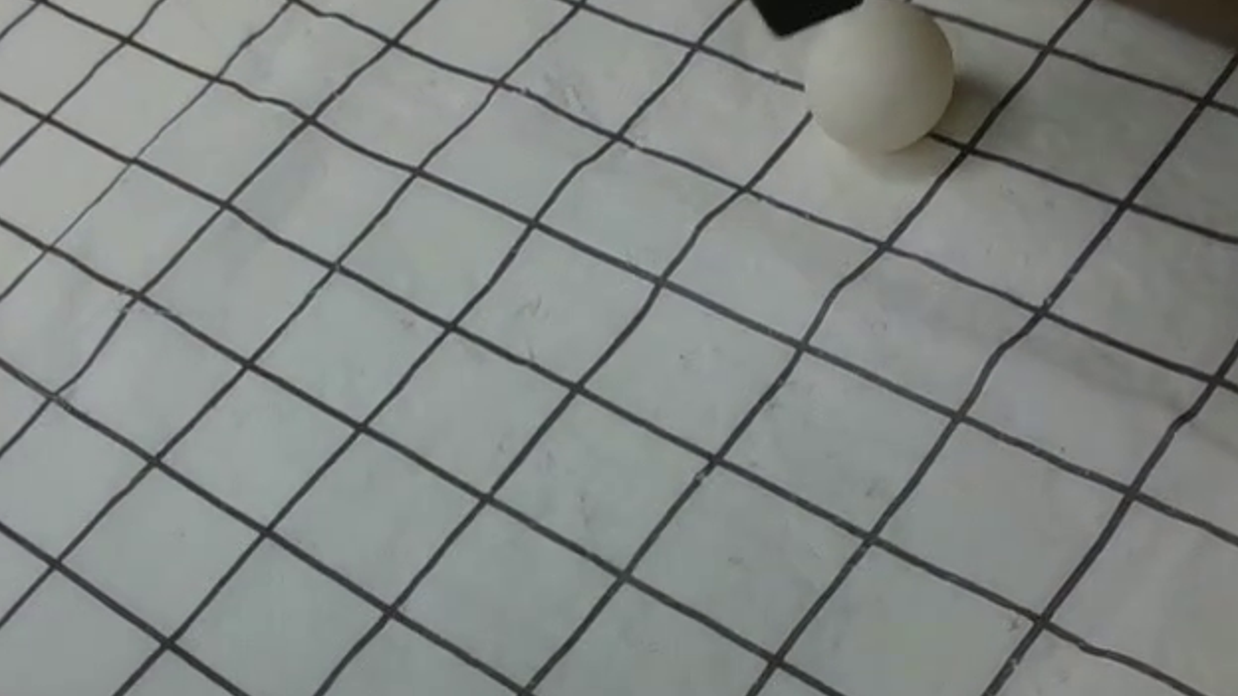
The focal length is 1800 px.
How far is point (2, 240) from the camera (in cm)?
59.0
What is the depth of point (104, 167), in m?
0.60
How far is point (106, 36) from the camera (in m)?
0.64
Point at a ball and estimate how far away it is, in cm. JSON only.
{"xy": [875, 74], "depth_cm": 48.5}
